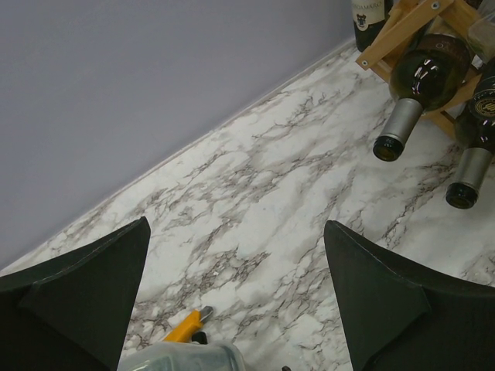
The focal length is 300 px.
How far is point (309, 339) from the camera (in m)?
0.376
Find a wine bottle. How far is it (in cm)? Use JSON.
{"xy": [370, 13], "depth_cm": 57.0}
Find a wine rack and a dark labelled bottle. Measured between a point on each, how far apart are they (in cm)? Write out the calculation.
Wine rack: pixel (410, 15), depth ≈ 31.8 cm
Dark labelled bottle: pixel (427, 77), depth ≈ 32.2 cm
Gap in the image plane ≈ 6.8 cm
Depth gap = 32.2 - 31.8 = 0.4 cm
Distance = sqrt(gap in the image plane^2 + depth gap^2) = sqrt(6.8^2 + 0.4^2) = 6.8 cm
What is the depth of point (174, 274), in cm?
50.1
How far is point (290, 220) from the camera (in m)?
0.482
